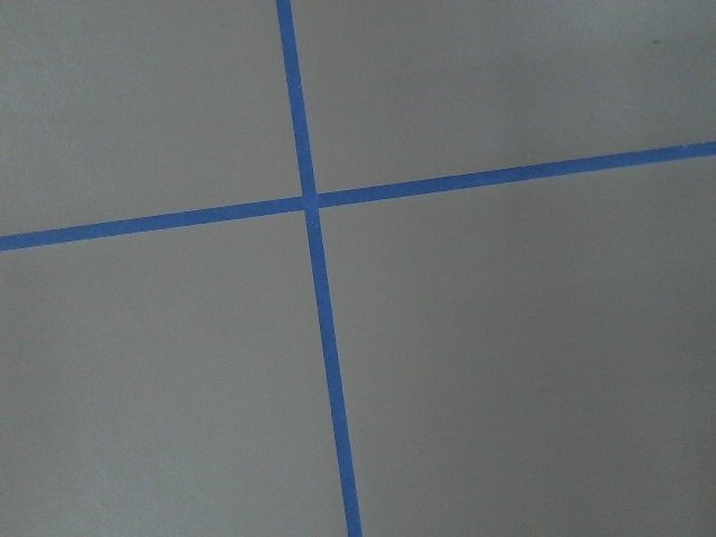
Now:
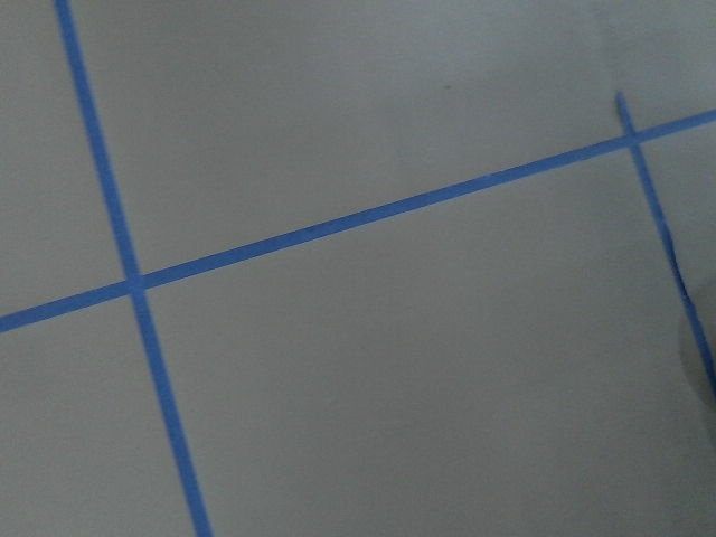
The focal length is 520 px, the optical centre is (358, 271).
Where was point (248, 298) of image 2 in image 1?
[413, 233]
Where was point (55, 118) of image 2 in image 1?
[259, 29]
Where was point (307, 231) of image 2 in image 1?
[481, 175]
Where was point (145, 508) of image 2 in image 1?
[290, 409]
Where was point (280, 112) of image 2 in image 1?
[474, 48]
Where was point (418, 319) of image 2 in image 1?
[579, 284]
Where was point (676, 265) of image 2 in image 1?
out of view
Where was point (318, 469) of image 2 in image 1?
[452, 409]
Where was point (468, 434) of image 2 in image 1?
[608, 409]
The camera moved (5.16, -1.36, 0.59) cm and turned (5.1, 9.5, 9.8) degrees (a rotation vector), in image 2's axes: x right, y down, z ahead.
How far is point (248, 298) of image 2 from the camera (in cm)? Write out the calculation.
In image 1: (413, 233)
Lens distortion: small
With the camera's turn undone = (413, 233) rotated by (-5.1, -9.5, -9.8) degrees = (324, 278)
Disparity in x = 324 - 248 = 76 px
Pixels from centre = 324 - 358 = -34 px
Depth = (focal length * move right - pixels from centre * move ahead) / disparity = (520 * 5.16 - (-34) * 0.59) / 76 = (2683.2 - (-20.06)) / 76 = 2703.26 / 76 = 35.6 cm
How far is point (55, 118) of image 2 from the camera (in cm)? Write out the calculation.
In image 1: (259, 29)
Lens distortion: small
With the camera's turn undone = (259, 29) rotated by (-5.1, -9.5, -9.8) degrees = (134, 100)
Disparity in x = 134 - 55 = 79 px
Pixels from centre = 134 - 358 = -224 px
Depth = (focal length * move right - pixels from centre * move ahead) / disparity = (520 * 5.16 - (-224) * 0.59) / 79 = (2683.2 - (-132.16)) / 79 = 2815.36 / 79 = 35.6 cm
